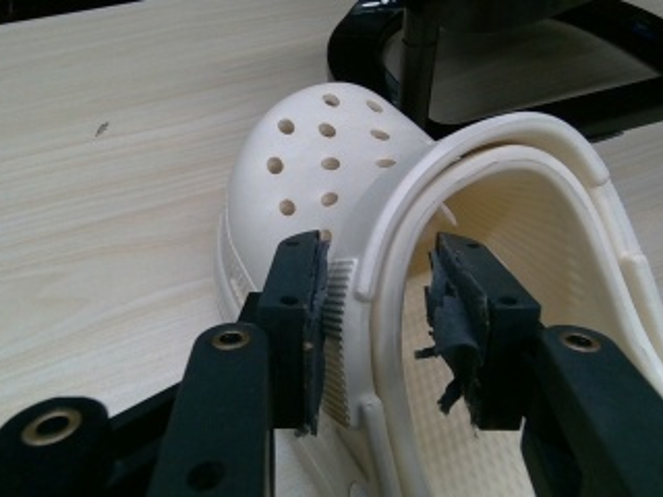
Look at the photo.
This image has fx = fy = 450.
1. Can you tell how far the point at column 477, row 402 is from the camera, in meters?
0.079 m
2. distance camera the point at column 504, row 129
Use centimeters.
10.8 cm
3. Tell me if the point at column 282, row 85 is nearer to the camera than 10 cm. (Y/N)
N
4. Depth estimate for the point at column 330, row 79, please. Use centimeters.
32.4 cm
